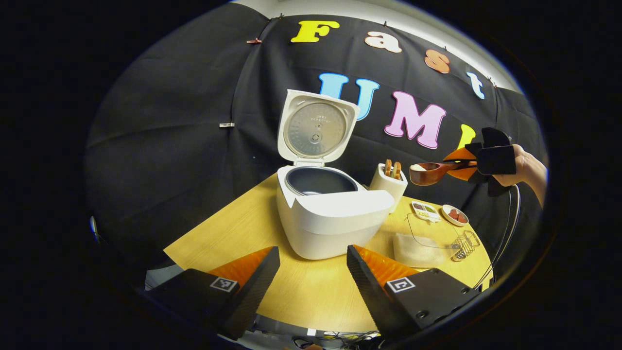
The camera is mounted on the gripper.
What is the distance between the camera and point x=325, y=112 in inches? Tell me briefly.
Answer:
About 16.2 inches from the camera.
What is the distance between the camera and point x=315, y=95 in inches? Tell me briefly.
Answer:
About 14.4 inches from the camera.
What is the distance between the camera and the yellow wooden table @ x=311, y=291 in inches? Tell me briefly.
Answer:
About 9.4 inches from the camera.
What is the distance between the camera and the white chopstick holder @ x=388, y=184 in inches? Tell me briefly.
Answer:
About 20.4 inches from the camera.
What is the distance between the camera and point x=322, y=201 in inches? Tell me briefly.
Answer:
About 10.4 inches from the camera.
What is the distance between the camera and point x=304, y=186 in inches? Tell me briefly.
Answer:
About 19.7 inches from the camera.
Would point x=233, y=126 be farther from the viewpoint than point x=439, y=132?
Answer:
Yes.
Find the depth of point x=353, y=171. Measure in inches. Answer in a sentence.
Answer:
Its depth is about 33.5 inches.
